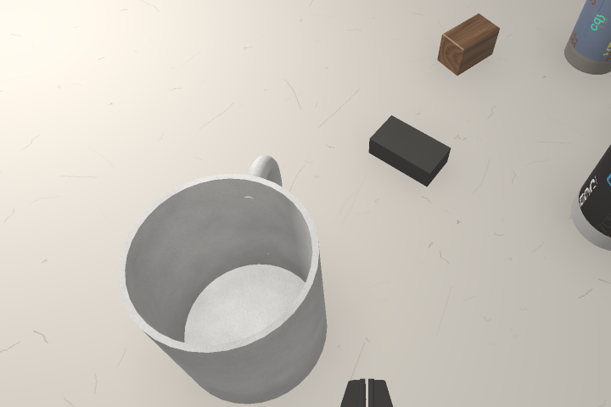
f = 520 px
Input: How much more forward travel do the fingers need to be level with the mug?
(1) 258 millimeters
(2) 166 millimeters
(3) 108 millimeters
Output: (2)
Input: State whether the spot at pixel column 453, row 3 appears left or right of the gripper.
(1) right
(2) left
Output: (1)
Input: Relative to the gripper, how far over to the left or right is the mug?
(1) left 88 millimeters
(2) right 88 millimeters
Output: (1)
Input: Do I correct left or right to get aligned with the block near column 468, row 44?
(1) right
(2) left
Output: (1)
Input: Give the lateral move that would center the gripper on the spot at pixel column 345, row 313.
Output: left 14 millimeters
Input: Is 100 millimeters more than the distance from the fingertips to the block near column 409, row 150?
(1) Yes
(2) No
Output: (2)
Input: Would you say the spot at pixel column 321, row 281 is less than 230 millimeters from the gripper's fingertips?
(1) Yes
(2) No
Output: (1)
